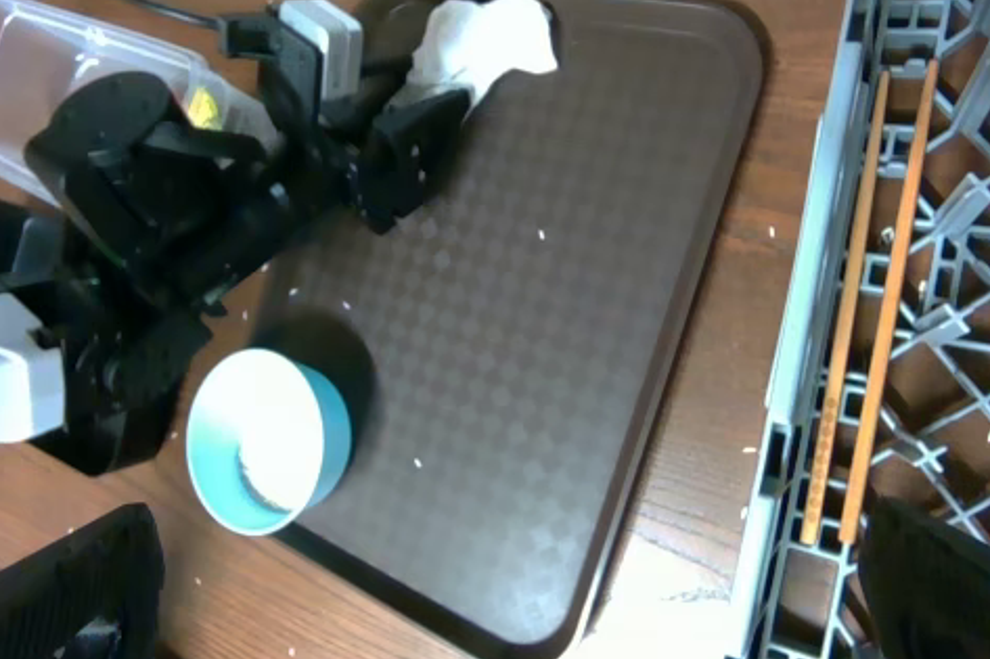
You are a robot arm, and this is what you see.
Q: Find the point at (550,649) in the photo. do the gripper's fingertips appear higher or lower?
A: higher
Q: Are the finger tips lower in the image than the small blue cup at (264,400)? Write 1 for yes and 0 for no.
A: 1
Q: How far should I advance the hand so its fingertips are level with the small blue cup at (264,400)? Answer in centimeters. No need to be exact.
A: ~34 cm
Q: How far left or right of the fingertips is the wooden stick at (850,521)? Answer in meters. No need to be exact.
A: right by 0.04 m
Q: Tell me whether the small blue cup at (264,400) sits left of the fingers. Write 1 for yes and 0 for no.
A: 1
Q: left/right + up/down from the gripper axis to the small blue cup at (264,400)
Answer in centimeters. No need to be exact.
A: left by 18 cm and down by 19 cm
